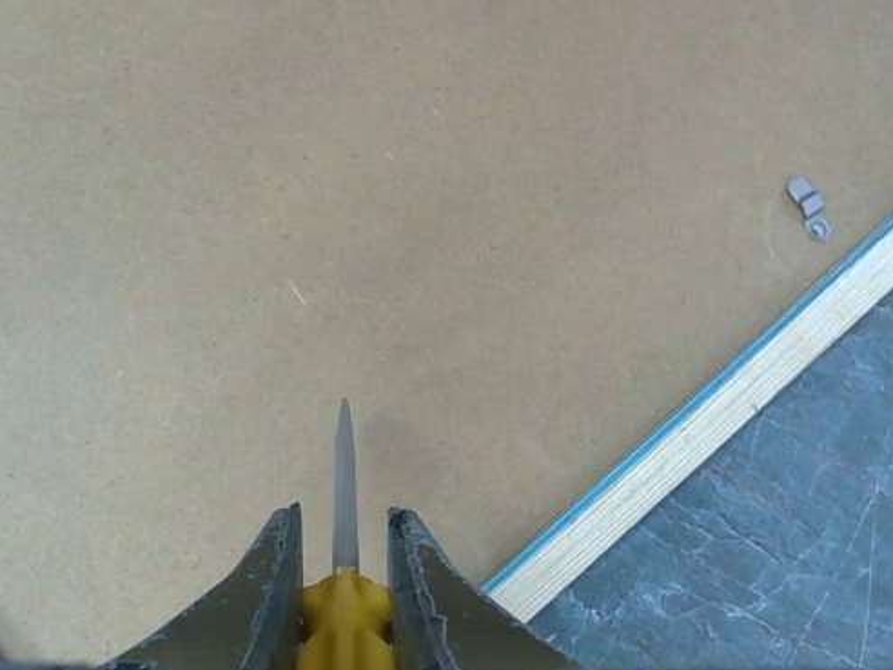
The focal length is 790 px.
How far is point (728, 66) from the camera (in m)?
0.267
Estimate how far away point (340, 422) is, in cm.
24.0
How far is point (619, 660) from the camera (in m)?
0.257
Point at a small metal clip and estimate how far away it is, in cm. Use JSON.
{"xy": [812, 204], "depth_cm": 26.2}
